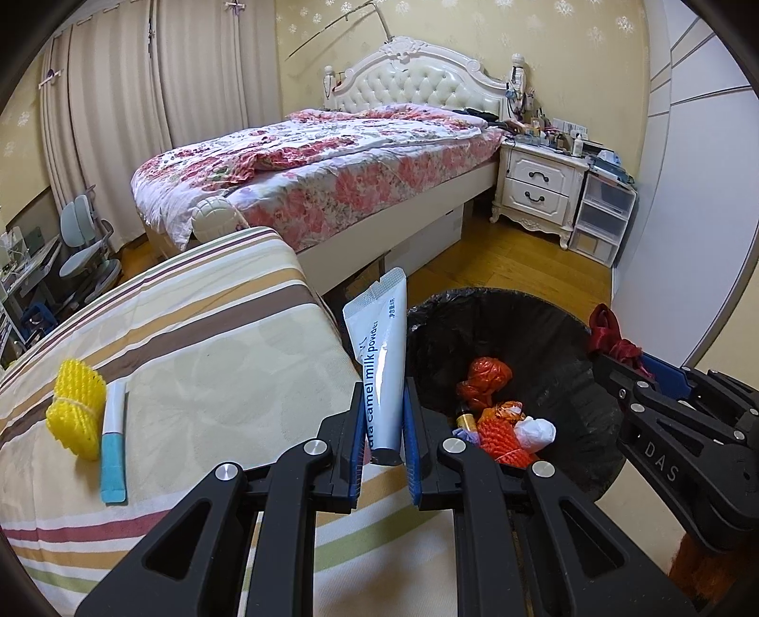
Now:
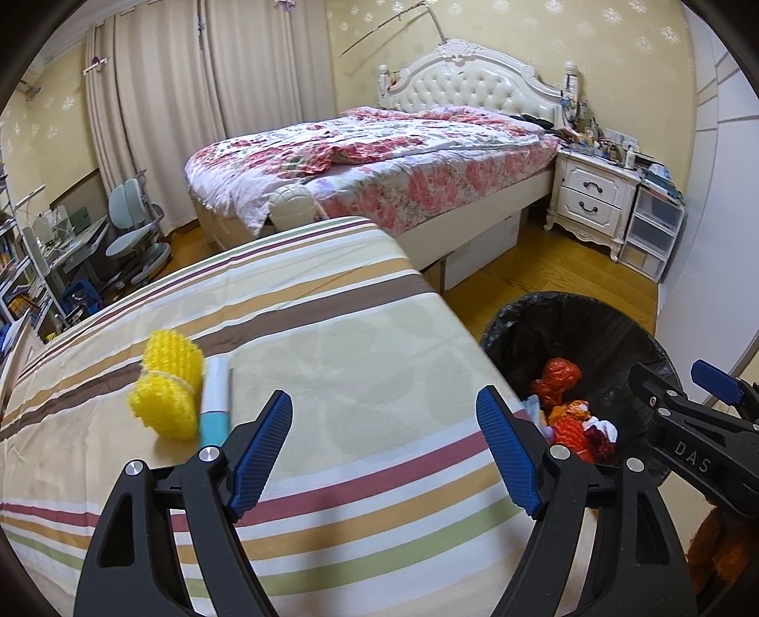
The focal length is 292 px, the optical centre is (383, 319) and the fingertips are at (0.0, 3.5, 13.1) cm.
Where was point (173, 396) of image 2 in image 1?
[74, 419]
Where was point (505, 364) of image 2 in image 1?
[419, 368]
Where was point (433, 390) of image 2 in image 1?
[290, 410]
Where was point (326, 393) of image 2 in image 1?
[195, 414]
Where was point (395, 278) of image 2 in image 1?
[277, 290]
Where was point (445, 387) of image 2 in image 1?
[303, 406]
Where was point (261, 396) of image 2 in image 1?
[147, 417]
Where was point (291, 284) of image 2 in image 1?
[186, 303]
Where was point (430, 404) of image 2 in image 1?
[284, 424]
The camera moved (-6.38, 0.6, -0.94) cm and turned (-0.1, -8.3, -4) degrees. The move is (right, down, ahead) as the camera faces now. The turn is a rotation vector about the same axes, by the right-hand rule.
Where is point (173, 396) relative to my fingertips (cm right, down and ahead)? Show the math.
Match in image 1: (74, 419)
Lens distortion: too large to triangulate
Estimated depth ≈ 12.9 cm
Right of the camera ≈ -11.9 cm
Down from the camera ≈ 4.3 cm
Offset = (right, down, depth) − fingertips = (-11.9, 4.3, 12.9) − (0.0, 3.5, 13.1) = (-11.9, 0.8, -0.2) cm
Between the fingers? no
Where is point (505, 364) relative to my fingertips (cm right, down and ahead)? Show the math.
Match in image 1: (419, 368)
Lens distortion: too large to triangulate
Estimated depth ≈ 32.7 cm
Right of the camera ≈ 14.7 cm
Down from the camera ≈ 5.5 cm
Offset = (right, down, depth) − fingertips = (14.7, 5.5, 32.7) − (0.0, 3.5, 13.1) = (14.7, 2.0, 19.6) cm
Between the fingers? no
